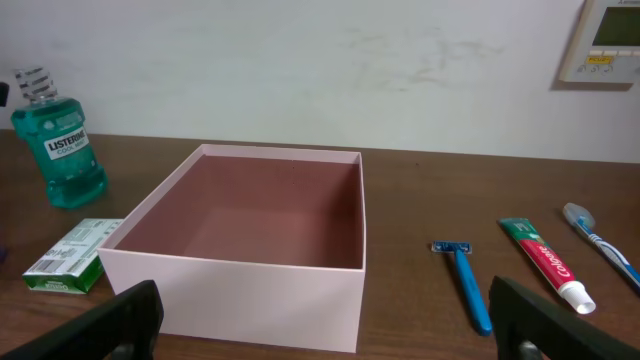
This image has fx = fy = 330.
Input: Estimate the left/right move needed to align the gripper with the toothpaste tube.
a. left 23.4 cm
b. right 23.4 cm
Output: b
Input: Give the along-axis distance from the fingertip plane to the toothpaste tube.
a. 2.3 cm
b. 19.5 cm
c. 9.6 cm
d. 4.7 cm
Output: b
